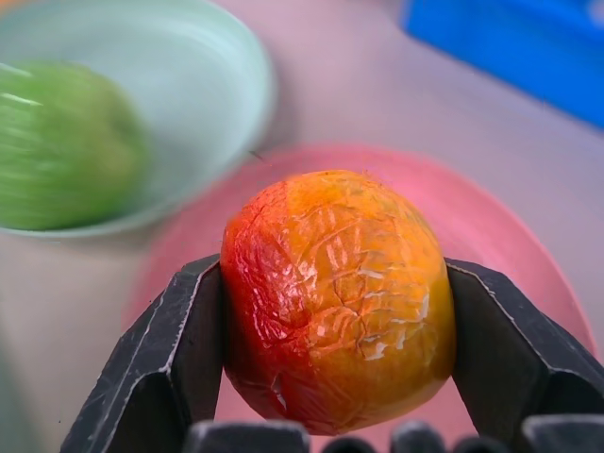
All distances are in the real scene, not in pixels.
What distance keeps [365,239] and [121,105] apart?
0.138 metres

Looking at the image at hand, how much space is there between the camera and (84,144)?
139 mm

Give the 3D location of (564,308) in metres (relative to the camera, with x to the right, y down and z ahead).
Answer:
(0.118, 0.036, 0.163)

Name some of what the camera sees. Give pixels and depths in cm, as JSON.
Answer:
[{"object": "red-and-yellow apple", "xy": [340, 298], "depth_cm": 7.4}]

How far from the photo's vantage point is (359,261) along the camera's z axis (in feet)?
0.250

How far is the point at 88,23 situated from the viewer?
24.6cm

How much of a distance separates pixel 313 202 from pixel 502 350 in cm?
4.7

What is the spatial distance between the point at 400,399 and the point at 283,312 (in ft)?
0.098

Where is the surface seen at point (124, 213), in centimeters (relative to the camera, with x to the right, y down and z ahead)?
(-8.1, -0.6, 17.3)

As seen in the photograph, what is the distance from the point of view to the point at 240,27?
23.7 cm

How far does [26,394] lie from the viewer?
0.490 ft

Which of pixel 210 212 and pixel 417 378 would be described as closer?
pixel 417 378

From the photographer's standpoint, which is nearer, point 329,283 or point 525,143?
point 329,283

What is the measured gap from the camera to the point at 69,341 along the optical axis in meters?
0.159

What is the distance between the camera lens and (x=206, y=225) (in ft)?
0.570

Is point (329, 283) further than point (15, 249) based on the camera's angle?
No

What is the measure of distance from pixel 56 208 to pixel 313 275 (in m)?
0.123

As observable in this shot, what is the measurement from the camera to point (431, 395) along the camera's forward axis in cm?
8.1
